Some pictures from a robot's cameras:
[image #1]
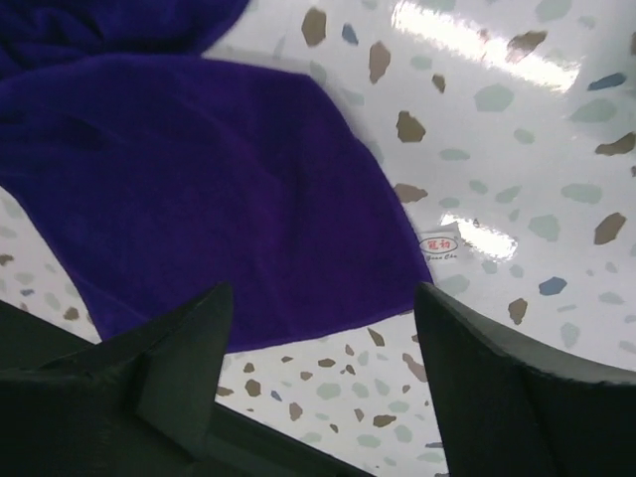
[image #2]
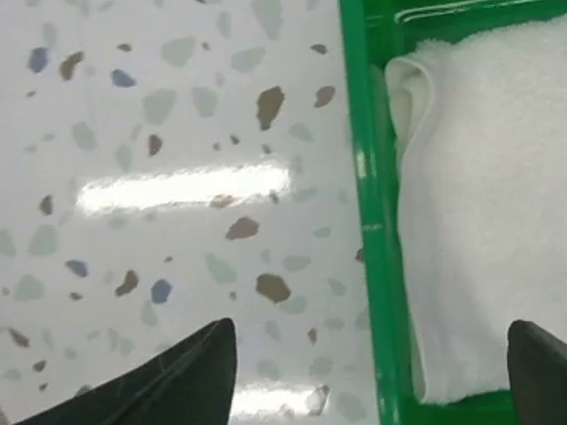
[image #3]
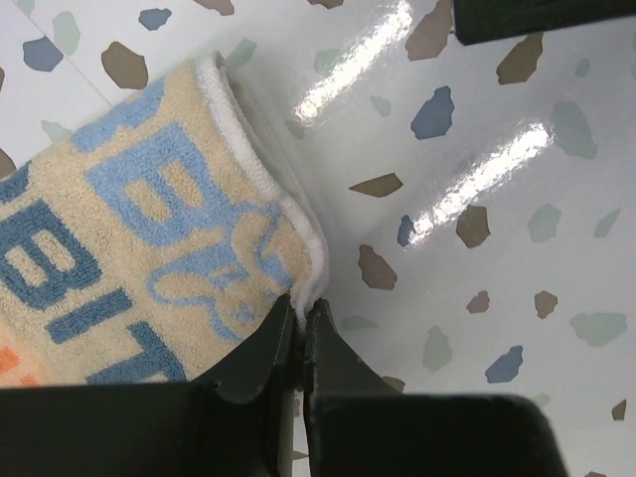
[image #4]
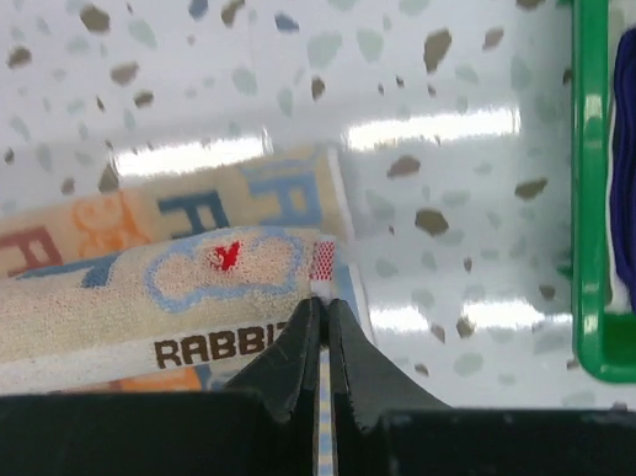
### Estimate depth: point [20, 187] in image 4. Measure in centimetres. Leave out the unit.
34.7

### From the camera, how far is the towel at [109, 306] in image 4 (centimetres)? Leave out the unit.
16.1

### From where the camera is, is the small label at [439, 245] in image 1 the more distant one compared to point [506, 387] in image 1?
Yes

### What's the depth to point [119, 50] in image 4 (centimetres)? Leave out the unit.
31.9

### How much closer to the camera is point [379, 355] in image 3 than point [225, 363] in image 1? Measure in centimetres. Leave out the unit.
16.7

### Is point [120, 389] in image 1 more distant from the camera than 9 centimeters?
No

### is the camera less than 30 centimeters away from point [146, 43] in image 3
Yes

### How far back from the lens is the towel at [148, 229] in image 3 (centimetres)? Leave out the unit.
13.5

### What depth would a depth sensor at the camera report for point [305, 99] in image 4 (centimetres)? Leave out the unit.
30.3

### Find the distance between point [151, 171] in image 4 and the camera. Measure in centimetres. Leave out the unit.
32.9

